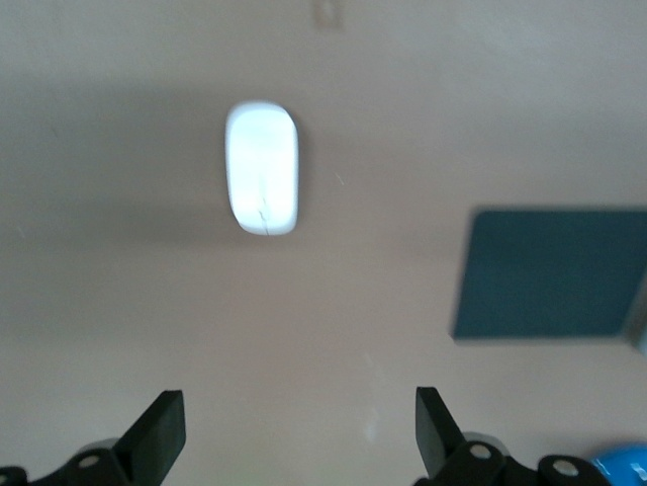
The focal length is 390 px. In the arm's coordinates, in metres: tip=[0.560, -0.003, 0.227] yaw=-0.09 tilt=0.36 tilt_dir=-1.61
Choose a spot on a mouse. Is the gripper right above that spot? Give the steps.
Mouse: pixel (263, 167)
Going straight down, the gripper lands at: (309, 206)
Gap right in the picture: about -0.039 m
Gap up in the picture: about 0.041 m
Picture right, in the arm's axes = (cos(yaw), sin(yaw)) = (cos(-0.09), sin(-0.09)) = (0.996, -0.090)
Picture up, in the arm's axes = (-sin(yaw), cos(yaw)) = (0.090, 0.996)
Move = gap right * picture right + gap up * picture up = -0.039 * (0.996, -0.090) + 0.041 * (0.090, 0.996) = (-0.035, 0.044) m
Target = tip + move = (0.560, -0.003) + (-0.035, 0.044) = (0.525, 0.041) m
Distance to move = sqrt((-0.035)^2 + 0.044^2) = 0.056 m
Lined up (within 0.02 m)? 0.056 >= 0.02, so no
